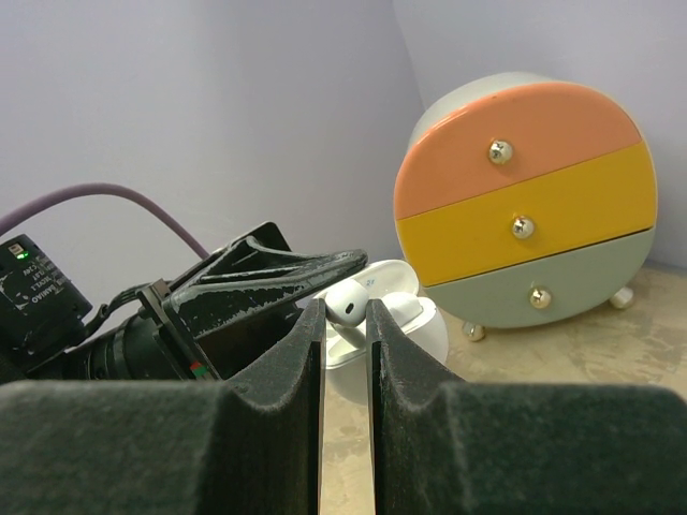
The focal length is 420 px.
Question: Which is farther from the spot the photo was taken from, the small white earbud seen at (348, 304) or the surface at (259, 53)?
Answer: The surface at (259, 53)

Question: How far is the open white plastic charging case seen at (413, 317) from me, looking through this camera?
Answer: 15.2 centimeters

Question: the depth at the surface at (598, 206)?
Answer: 36.9 centimeters

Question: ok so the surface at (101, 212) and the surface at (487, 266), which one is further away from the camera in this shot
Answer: The surface at (101, 212)

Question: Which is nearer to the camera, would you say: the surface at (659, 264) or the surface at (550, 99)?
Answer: The surface at (550, 99)

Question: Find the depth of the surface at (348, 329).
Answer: 15.2 centimeters

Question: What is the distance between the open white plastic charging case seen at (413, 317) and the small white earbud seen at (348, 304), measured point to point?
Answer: 2.5 centimeters

